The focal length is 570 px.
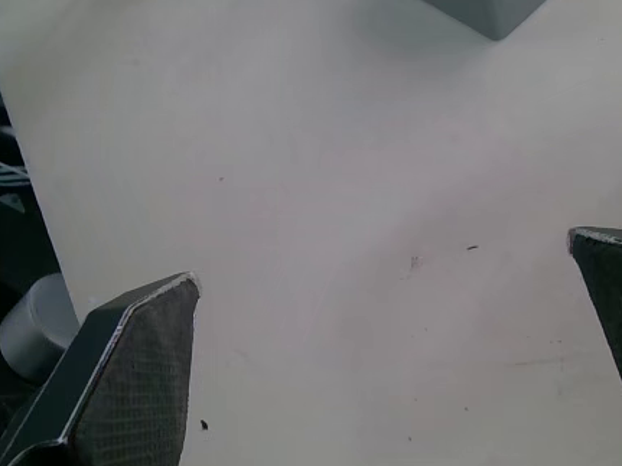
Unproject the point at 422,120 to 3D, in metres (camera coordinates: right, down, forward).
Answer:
(0.042, -0.042, 0.209)

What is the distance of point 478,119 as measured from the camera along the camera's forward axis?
0.200 metres

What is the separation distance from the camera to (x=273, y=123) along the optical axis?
23.4cm

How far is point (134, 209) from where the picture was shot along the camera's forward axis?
0.242 m

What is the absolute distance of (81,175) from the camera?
26.4cm

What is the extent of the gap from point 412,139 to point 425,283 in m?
0.057

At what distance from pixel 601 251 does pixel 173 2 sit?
0.889ft

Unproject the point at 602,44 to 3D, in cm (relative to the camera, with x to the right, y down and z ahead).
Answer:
(10.6, -6.9, 19.6)

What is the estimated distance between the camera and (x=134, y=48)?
29.1 cm

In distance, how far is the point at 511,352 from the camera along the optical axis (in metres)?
0.160

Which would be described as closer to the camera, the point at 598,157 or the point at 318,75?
the point at 598,157

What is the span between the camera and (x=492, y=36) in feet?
0.689

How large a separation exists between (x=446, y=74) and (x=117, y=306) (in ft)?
0.560

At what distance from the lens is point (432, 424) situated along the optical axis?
0.160 m

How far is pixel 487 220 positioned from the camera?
0.597 ft

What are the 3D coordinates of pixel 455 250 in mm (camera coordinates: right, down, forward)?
(47, 6, 181)

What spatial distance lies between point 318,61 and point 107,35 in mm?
133

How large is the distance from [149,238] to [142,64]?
10.3 cm

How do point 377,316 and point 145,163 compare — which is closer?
point 377,316

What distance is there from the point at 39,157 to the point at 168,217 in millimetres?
93

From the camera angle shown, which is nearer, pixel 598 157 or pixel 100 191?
pixel 598 157
